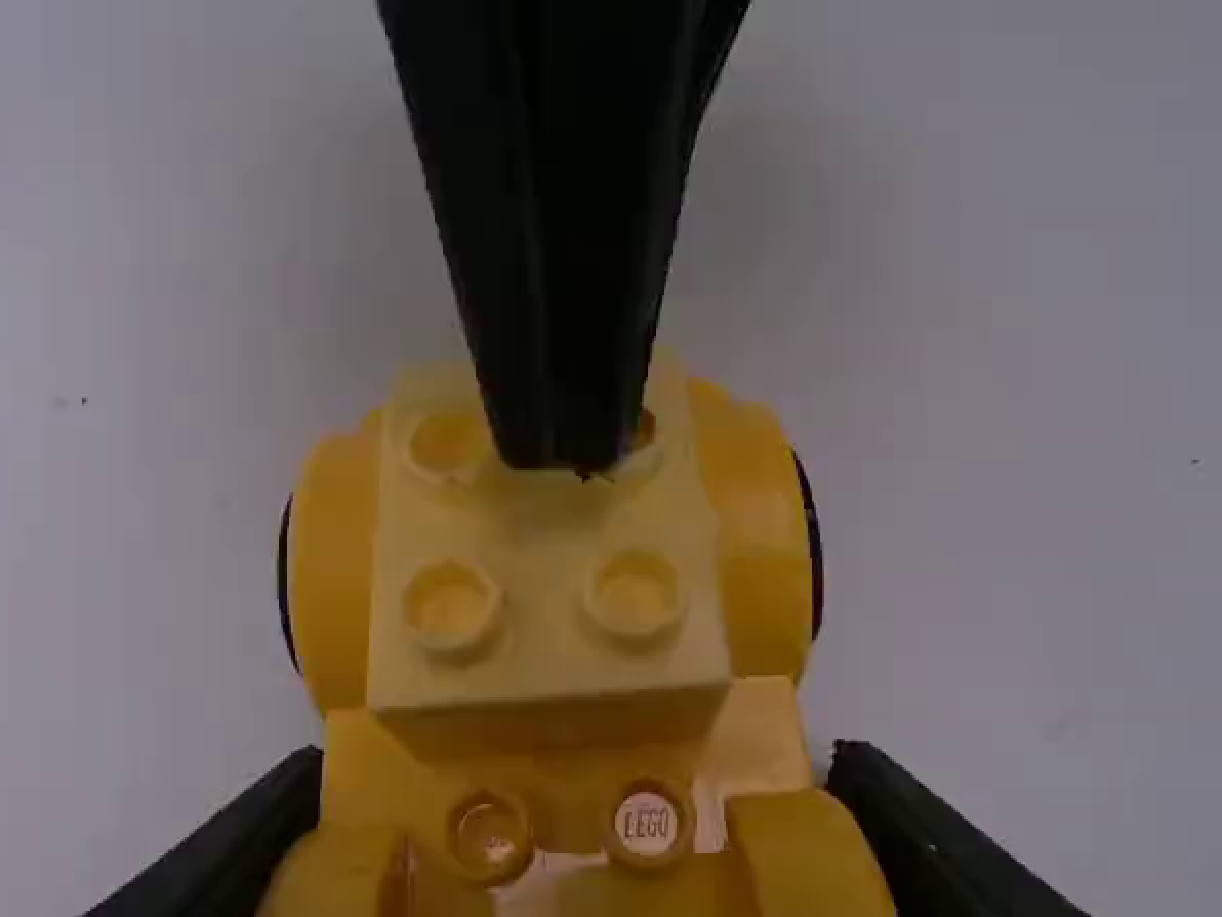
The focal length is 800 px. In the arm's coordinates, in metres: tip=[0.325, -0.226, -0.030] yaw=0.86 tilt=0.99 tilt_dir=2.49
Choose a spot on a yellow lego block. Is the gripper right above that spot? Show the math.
Yellow lego block: at (540, 593)
Where the gripper would land: (587, 790)
Offset right in the picture: about -0.001 m
Offset up in the picture: about 0.011 m
Picture right, in the arm's axes = (cos(yaw), sin(yaw)) = (cos(0.86), sin(0.86)) = (0.652, 0.758)
Picture up, in the arm's axes = (-sin(yaw), cos(yaw)) = (-0.758, 0.652)
Move = offset right * picture right + offset up * picture up = -0.001 * (0.652, 0.758) + 0.011 * (-0.758, 0.652) = (-0.009, 0.006) m
Goal = tip + move = (0.325, -0.226) + (-0.009, 0.006) = (0.316, -0.220) m
Length of the move = sqrt((-0.009)^2 + 0.006^2) = 0.011 m
Lined up (within 0.02 m)? 0.011 < 0.02, so yes
